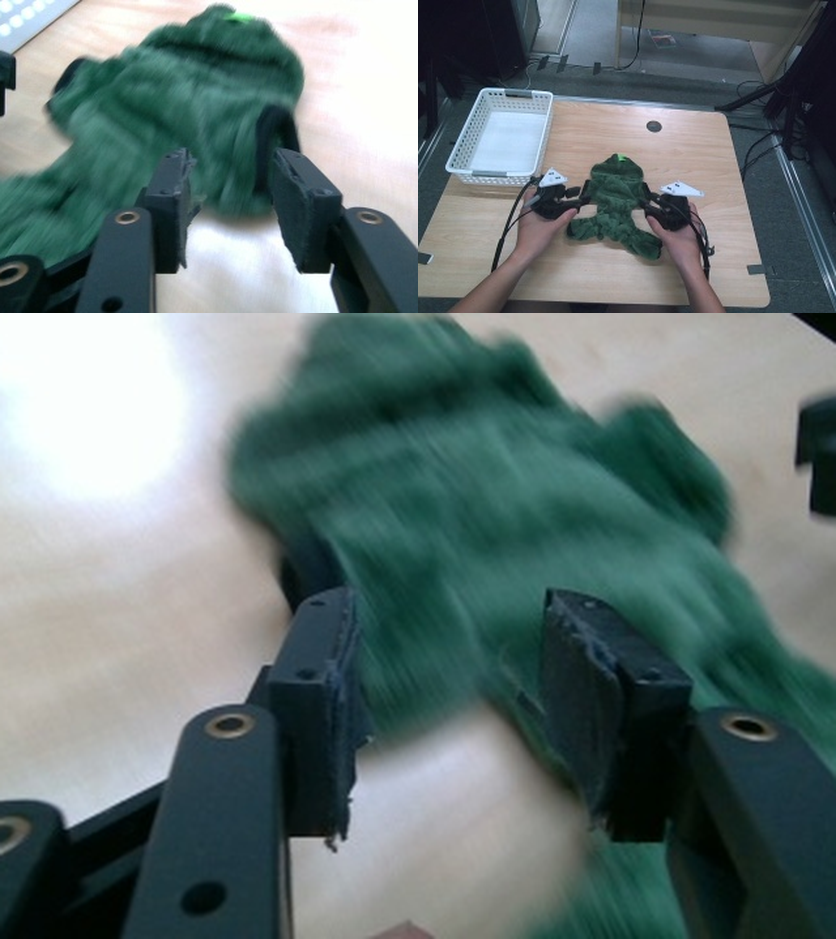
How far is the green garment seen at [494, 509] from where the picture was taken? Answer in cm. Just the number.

17.6

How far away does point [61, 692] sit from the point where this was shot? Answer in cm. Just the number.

13.0

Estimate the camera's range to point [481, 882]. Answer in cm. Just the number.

13.4

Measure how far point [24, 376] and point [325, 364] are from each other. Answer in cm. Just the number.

9.9

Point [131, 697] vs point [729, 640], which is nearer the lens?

point [131, 697]

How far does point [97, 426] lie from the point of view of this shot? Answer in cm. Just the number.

17.8

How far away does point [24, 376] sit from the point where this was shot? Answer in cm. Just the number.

18.1

